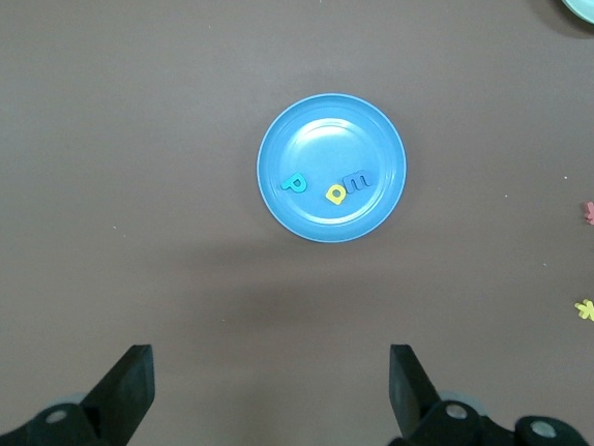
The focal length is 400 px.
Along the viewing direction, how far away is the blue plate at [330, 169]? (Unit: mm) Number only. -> 548
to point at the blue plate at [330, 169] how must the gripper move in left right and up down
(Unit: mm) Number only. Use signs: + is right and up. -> [+54, +73]
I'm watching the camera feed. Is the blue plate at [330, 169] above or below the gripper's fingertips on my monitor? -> above
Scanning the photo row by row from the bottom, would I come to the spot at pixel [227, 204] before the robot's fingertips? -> no
